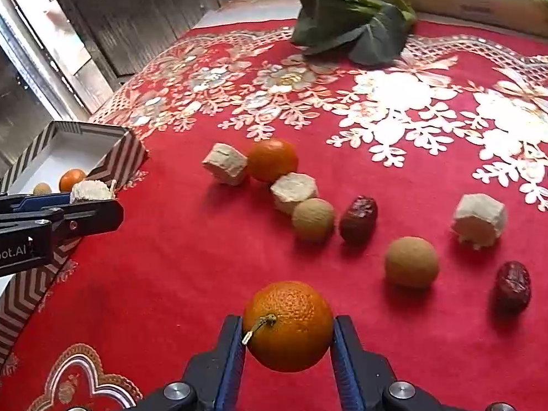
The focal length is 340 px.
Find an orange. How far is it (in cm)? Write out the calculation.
Pixel: (288, 326)
Opposite edges: (285, 372), (290, 281)
Apparent size = sqrt((290 - 285)**2 + (372 - 281)**2) = 91 px
True size ~ 3.1 cm
Depth = focal length * true size / apparent size = 340 * 3.1 / 91 = 11.6 cm
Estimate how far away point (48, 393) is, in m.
0.188
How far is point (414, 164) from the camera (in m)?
0.211
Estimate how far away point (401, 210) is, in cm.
19.5
